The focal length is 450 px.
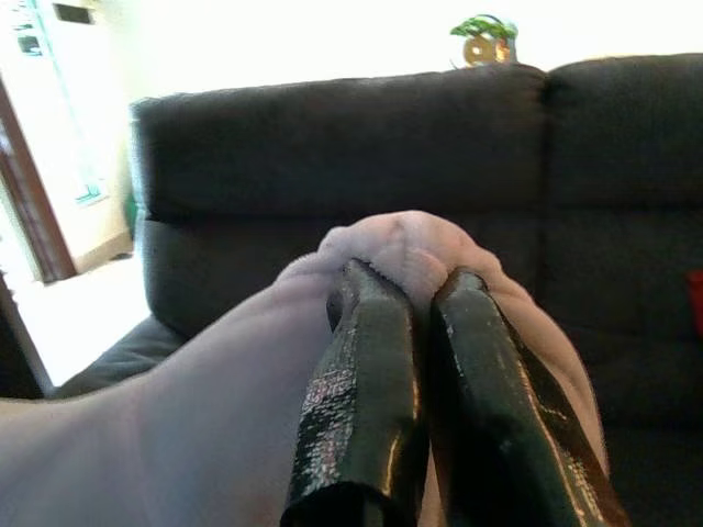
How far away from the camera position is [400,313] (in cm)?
7.0

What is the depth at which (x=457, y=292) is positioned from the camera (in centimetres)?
7.5

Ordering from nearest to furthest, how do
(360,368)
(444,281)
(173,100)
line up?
(360,368), (444,281), (173,100)

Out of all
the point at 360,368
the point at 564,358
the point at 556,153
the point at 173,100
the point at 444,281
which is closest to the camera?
the point at 360,368

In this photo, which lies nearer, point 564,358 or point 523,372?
point 523,372

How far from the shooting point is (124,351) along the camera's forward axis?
685mm

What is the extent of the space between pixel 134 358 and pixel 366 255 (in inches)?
26.55

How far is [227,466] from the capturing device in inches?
3.59

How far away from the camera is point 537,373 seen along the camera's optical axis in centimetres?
6.0

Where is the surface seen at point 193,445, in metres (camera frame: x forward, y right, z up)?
(0.094, -0.034, -0.041)

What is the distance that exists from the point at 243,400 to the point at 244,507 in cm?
2.1

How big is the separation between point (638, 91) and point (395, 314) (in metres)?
0.64

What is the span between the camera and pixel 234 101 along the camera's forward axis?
697mm

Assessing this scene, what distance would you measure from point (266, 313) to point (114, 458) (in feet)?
0.15

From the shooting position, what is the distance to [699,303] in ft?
1.83

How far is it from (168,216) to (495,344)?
2.498 ft

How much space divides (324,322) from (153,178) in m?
0.72

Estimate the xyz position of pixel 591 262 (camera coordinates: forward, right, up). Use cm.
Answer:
(59.8, 32.6, -1.1)

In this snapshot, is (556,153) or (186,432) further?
(556,153)

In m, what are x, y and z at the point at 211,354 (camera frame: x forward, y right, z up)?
(0.106, -0.034, -0.024)

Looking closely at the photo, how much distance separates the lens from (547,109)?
0.59 m

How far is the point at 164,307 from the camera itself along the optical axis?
2.404 ft

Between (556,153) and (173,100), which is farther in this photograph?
(173,100)
